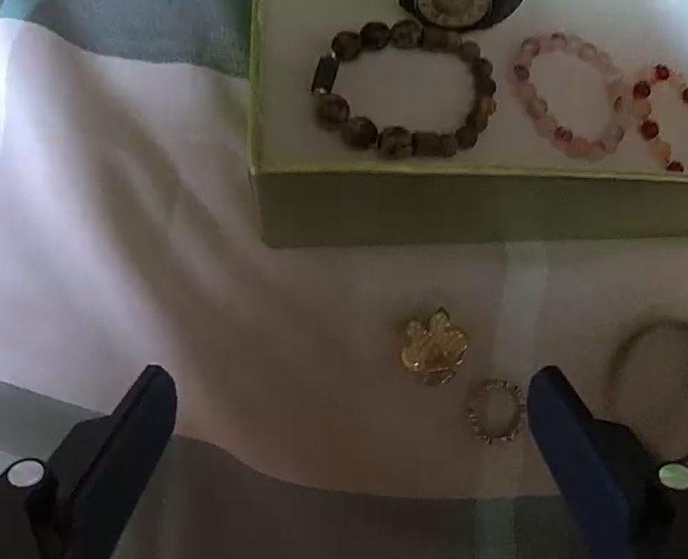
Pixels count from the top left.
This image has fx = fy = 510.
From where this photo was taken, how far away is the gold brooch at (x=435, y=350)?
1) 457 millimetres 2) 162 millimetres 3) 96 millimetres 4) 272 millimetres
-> 2
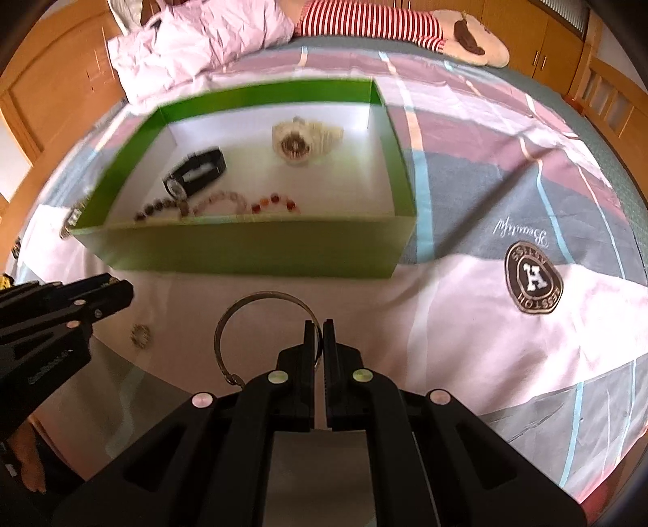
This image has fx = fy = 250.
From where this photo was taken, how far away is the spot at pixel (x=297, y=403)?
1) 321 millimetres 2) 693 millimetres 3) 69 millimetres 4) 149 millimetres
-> 3
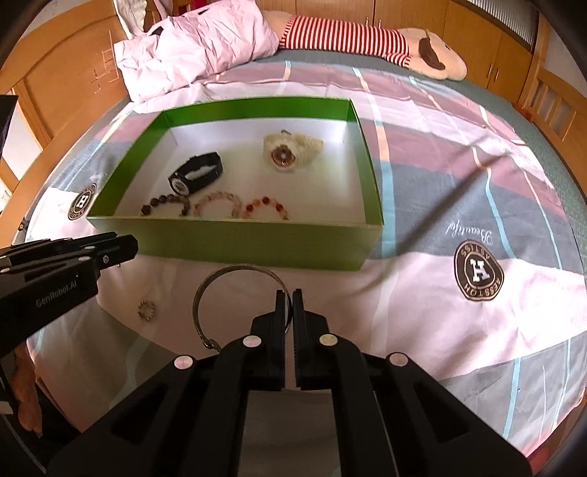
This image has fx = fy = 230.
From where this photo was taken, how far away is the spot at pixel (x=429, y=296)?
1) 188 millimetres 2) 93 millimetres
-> 1
